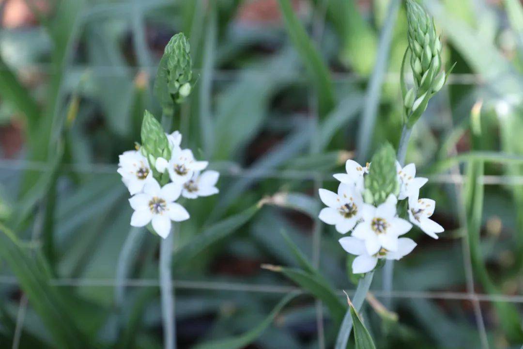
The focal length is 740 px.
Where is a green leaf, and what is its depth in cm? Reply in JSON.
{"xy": [211, 236], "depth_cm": 45.9}
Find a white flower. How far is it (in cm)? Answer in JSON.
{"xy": [372, 259], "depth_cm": 35.1}
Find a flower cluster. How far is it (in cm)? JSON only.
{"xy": [377, 216], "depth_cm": 33.6}
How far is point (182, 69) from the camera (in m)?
0.375
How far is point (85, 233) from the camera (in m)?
0.589
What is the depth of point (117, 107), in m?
0.648
